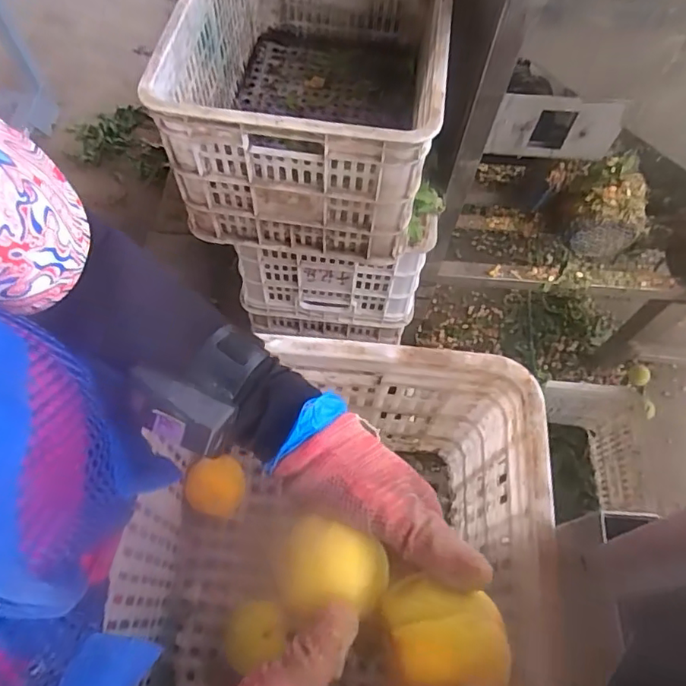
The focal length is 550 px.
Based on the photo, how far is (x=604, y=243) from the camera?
112.3 cm

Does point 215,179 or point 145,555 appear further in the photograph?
point 215,179

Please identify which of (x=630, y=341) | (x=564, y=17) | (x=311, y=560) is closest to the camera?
(x=311, y=560)

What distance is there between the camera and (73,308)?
1.112 feet

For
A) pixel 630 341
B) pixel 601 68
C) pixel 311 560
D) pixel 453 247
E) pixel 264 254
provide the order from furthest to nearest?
pixel 453 247, pixel 630 341, pixel 264 254, pixel 601 68, pixel 311 560

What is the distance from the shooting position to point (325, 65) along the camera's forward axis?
102.6 centimetres

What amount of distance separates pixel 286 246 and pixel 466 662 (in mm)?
659

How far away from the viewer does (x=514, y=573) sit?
0.440 meters

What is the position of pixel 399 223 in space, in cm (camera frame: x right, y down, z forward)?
(7.7, -16.8, 75.5)

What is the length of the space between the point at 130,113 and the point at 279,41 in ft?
3.769

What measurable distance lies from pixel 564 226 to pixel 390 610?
39.35 inches

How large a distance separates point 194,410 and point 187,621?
0.418 metres

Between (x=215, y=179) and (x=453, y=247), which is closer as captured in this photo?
(x=215, y=179)

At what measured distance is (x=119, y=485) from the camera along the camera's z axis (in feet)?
1.007

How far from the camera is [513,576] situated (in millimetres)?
440

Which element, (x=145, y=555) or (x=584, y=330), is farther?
(x=584, y=330)

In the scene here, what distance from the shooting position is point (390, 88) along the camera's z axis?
40.61 inches

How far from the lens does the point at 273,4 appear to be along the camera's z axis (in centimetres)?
99.7

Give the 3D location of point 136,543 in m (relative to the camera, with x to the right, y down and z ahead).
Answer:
(-0.180, 0.172, 0.484)

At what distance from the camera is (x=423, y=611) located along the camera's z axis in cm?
29.3

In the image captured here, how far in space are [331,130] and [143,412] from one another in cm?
41.7

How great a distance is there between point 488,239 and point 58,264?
1.595m

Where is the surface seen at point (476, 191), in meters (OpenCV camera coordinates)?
(0.304, -0.351, 1.242)
